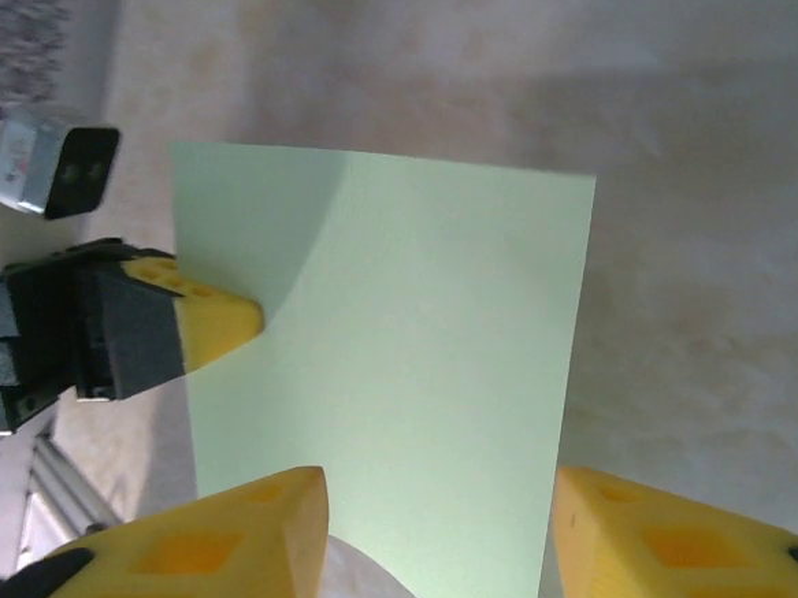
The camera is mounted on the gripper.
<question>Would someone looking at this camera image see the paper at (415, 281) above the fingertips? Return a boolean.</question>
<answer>True</answer>
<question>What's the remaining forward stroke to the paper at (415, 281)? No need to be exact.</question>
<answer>~12 centimetres</answer>
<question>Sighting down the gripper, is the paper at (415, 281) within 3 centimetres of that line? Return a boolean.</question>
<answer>True</answer>
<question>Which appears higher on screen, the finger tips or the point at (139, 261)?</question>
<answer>The point at (139, 261)</answer>
